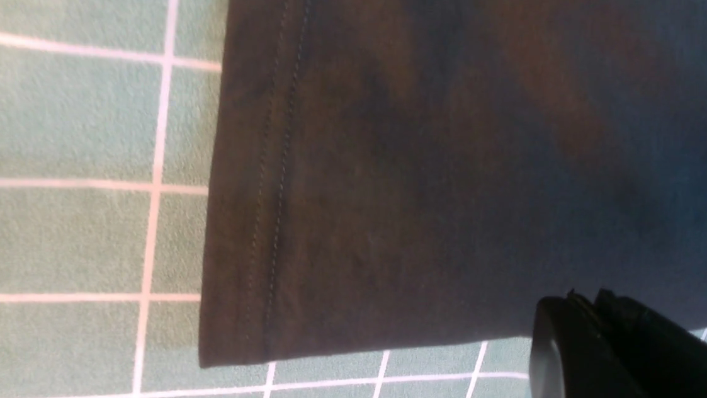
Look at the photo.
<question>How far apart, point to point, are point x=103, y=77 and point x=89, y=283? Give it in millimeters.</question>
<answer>69</answer>
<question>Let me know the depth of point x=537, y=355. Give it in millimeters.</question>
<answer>115</answer>
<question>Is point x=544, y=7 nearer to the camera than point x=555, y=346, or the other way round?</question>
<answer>point x=555, y=346</answer>
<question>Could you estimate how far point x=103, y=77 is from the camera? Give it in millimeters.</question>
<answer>175</answer>
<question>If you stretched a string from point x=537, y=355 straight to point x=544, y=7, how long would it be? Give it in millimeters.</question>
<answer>149</answer>
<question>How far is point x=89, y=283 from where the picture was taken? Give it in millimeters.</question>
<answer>195</answer>
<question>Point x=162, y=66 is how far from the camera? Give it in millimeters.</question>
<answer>180</answer>
